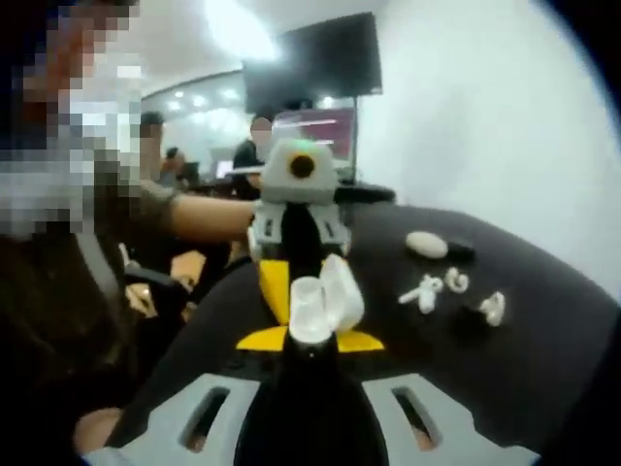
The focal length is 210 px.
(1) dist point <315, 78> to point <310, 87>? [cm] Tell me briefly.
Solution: From point <315, 78> to point <310, 87> it is 4.4 centimeters.
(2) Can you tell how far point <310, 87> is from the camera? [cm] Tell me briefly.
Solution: The camera is separated from point <310, 87> by 62.5 centimeters.
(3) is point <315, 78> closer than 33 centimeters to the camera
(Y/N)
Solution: N
